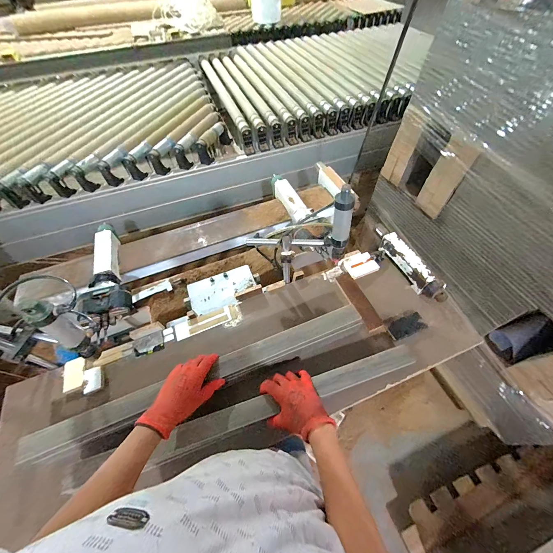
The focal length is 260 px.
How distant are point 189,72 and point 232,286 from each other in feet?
5.423

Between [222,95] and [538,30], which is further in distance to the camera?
[222,95]

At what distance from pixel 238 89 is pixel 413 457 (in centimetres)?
218.1

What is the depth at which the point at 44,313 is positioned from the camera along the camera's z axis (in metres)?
0.491

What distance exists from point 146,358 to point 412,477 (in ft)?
4.259

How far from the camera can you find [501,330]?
1079 millimetres

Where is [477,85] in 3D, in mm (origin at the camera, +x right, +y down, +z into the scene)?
(651, -619, 830)

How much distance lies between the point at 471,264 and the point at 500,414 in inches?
25.18

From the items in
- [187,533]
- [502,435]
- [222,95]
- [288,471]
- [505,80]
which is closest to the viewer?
[187,533]

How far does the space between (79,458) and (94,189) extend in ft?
3.595

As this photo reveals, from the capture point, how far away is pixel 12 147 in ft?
3.862

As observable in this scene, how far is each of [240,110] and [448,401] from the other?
184.0cm

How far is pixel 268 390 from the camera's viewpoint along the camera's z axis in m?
0.553

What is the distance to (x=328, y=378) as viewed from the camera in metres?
0.596

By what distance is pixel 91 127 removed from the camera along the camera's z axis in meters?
1.272

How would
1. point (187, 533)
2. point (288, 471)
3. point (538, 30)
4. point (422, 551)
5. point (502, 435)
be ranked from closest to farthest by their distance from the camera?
point (187, 533) → point (288, 471) → point (538, 30) → point (422, 551) → point (502, 435)

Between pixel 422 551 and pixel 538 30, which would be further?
pixel 422 551

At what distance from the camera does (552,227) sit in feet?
2.691

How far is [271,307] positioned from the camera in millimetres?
760

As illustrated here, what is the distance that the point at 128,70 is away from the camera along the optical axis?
164.4 centimetres

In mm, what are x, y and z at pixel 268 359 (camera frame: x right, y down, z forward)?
(-18, 192, 594)

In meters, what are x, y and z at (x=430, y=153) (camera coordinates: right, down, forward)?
(0.624, -0.498, 1.038)

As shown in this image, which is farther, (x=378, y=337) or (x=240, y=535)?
(x=378, y=337)
